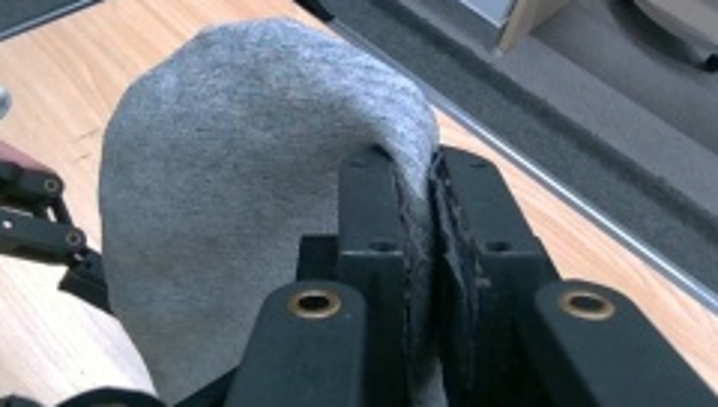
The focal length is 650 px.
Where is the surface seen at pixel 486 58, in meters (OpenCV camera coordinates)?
(0.329, -0.377, 1.664)

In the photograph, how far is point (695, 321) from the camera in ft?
1.835

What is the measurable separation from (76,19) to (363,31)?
1079 mm

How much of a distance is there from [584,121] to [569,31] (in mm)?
356

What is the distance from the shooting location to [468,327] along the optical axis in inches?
3.27

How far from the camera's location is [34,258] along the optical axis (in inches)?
9.65

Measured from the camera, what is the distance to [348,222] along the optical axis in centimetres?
8.7

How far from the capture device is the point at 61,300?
0.470 meters

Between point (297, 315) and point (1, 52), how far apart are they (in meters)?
0.642

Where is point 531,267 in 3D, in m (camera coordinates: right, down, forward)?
(0.021, 0.008, 0.079)

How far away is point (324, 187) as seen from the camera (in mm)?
132

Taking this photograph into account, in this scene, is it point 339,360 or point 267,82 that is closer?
point 339,360

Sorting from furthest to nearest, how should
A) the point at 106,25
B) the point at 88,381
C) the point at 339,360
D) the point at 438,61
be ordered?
1. the point at 438,61
2. the point at 106,25
3. the point at 88,381
4. the point at 339,360

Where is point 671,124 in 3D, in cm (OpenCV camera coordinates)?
(78.9, -20.2, 162.8)

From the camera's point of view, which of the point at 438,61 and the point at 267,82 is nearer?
the point at 267,82

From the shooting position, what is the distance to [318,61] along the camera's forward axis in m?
0.132

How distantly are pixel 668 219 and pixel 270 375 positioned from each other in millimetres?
1536

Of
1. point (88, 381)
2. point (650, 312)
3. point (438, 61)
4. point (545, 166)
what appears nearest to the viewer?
point (88, 381)

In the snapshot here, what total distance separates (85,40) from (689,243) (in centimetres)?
127.5

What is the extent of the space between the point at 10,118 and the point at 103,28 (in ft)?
0.462

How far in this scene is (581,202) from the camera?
1.415 meters

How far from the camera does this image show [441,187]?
4.37 inches

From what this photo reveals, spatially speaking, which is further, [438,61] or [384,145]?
[438,61]
